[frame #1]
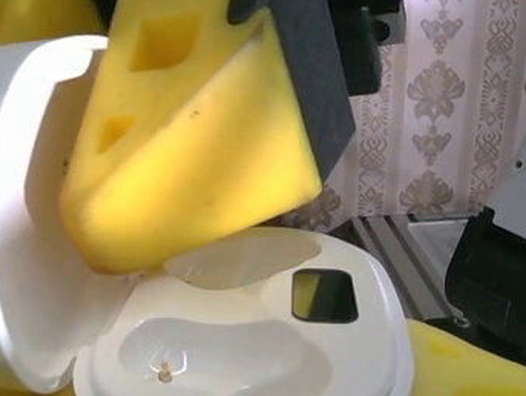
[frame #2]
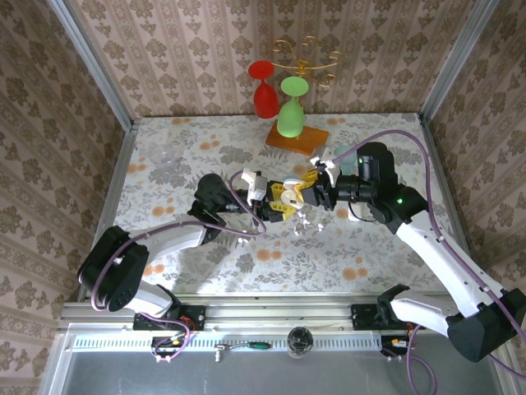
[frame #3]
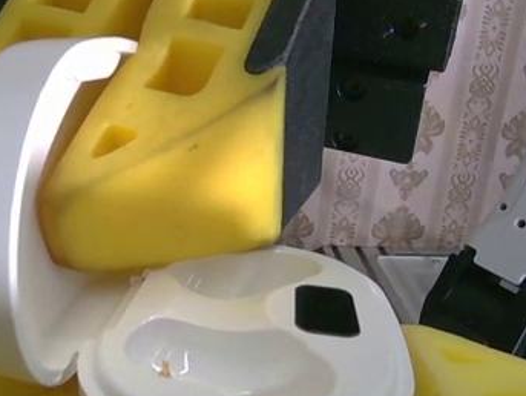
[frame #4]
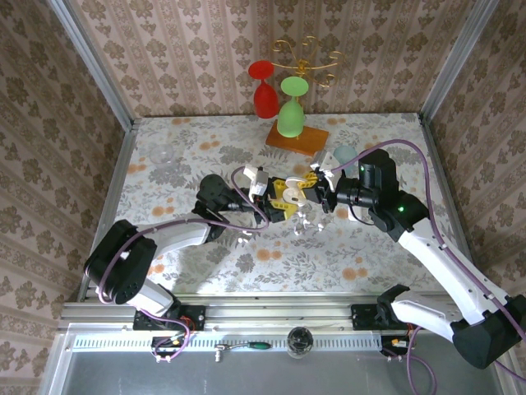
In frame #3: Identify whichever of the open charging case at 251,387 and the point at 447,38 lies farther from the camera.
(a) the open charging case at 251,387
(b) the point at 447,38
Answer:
b
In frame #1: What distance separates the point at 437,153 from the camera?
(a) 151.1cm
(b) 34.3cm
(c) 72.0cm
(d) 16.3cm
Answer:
c
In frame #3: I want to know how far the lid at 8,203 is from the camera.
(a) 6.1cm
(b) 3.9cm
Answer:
a
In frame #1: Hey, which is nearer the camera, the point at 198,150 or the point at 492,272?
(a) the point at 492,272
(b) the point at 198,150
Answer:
b
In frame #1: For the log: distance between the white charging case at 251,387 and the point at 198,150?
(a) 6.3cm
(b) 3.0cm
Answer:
b
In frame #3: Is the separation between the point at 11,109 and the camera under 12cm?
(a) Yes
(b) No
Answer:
a
